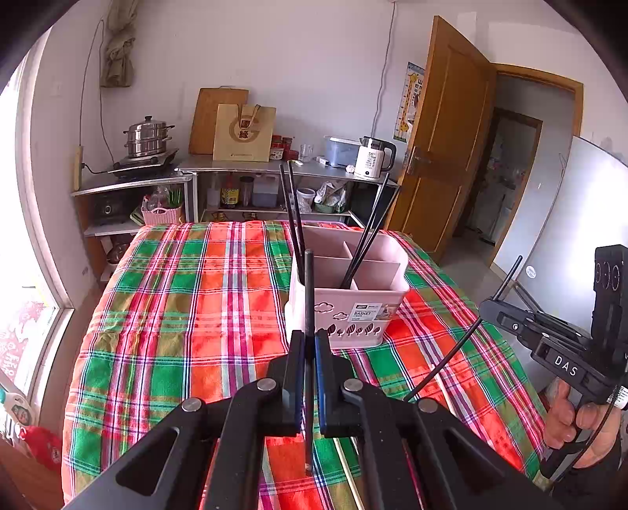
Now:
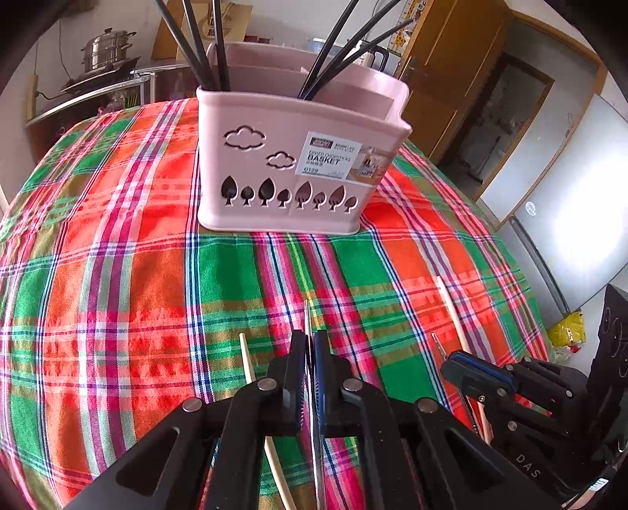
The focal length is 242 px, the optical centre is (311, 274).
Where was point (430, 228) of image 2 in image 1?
[429, 331]
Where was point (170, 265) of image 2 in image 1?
hidden
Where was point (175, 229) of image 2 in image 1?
[277, 349]
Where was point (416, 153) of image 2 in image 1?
[423, 260]
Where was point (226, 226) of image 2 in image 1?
hidden
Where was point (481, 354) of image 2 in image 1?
[462, 407]
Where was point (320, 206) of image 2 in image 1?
[360, 333]
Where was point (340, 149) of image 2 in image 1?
[371, 308]
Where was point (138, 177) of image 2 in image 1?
[237, 308]
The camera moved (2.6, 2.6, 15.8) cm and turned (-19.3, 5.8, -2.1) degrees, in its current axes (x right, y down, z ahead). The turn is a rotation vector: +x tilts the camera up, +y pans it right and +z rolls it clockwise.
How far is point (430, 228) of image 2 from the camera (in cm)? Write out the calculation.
In image 1: (429, 331)
Lens distortion: too large to triangulate
Depth by eye ≈ 26.1 cm
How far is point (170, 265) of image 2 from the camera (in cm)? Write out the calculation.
In image 1: hidden, so can't triangulate
Depth by eye ≈ 15.0 cm
